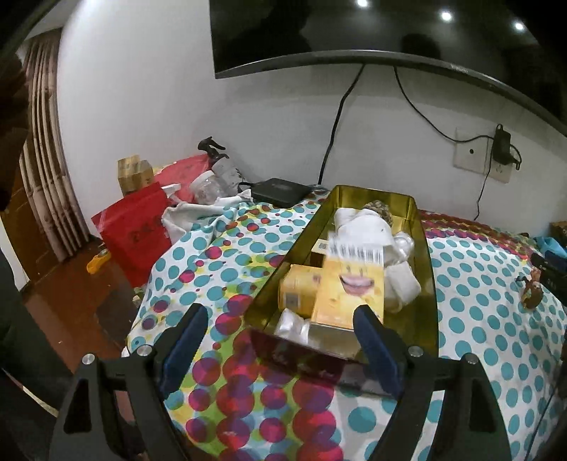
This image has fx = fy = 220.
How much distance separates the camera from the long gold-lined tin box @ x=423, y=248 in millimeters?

226

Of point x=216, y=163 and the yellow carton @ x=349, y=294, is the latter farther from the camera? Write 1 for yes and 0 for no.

0

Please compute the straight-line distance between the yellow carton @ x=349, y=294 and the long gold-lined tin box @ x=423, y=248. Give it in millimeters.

148

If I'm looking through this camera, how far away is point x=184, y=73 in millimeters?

448

